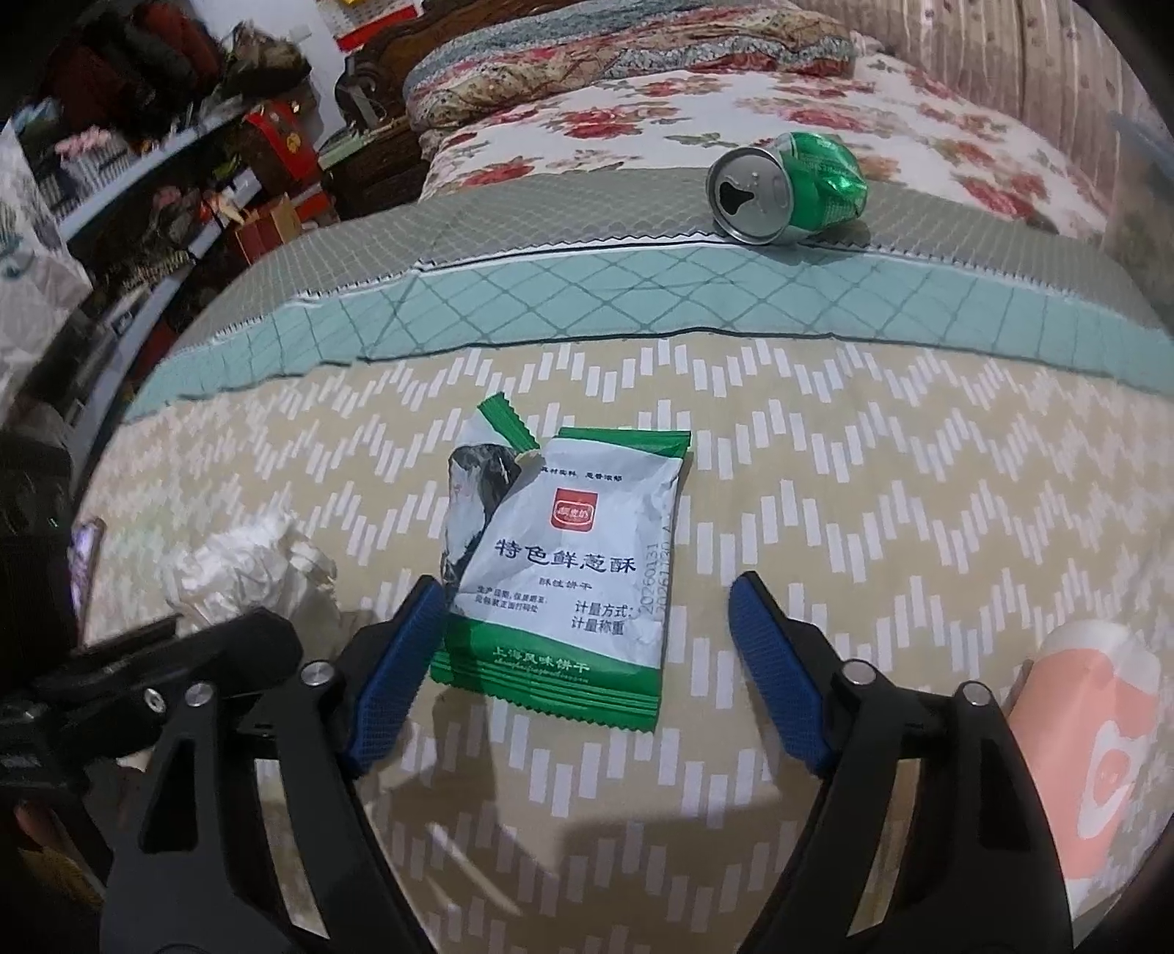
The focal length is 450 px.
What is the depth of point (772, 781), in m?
0.092
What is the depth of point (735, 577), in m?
0.125
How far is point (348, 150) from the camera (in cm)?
118.5
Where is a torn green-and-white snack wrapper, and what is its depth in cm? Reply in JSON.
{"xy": [565, 566], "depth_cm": 12.6}
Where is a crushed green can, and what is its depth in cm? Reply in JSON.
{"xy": [786, 191], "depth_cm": 18.0}
